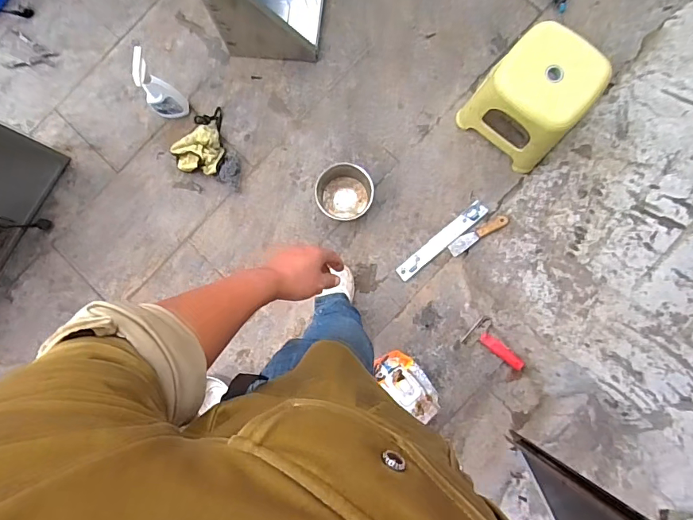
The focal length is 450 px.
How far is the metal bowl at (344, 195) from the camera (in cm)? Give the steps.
Edge pixels: (314, 192), (374, 192)
True span ≈ 17.6 cm
Span in pixels = 374 - 314 = 60 px
Distance from the camera = focal length * true span / span in pixels = 450 * 17.6 / 60 = 132.0 cm
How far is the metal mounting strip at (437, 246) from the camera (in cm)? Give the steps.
Edge pixels: (399, 277), (484, 205)
True span ≈ 32.8 cm
Span in pixels = sqrt((484 - 399)^2 + (277 - 205)^2) = 111 px
Distance from the camera = focal length * true span / span in pixels = 450 * 32.8 / 111 = 133.0 cm
